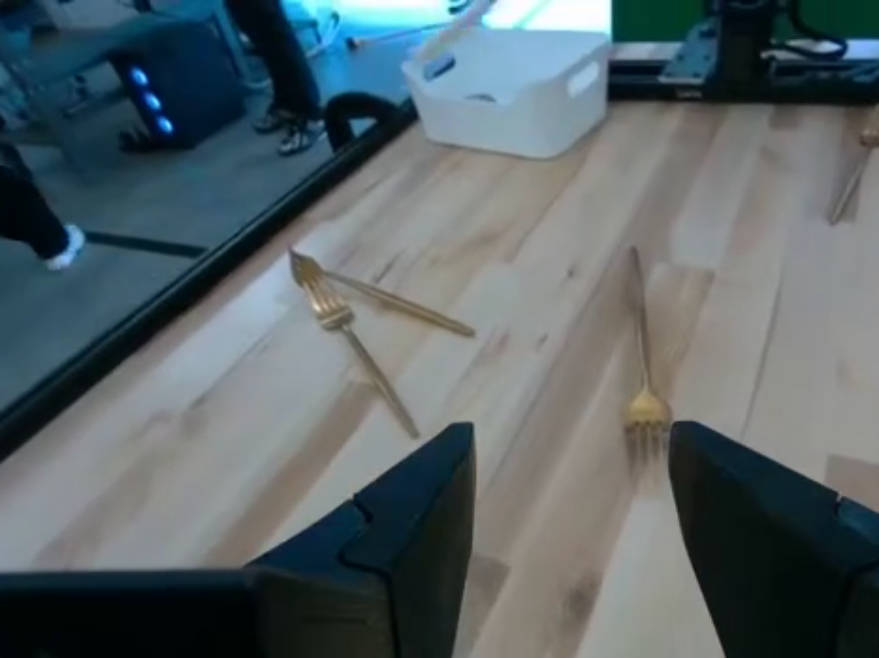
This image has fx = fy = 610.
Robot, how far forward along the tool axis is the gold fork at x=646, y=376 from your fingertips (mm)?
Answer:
251 mm
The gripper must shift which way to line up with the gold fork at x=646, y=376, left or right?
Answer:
right
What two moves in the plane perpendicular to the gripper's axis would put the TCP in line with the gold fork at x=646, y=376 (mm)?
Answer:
68 mm to the right, 92 mm down
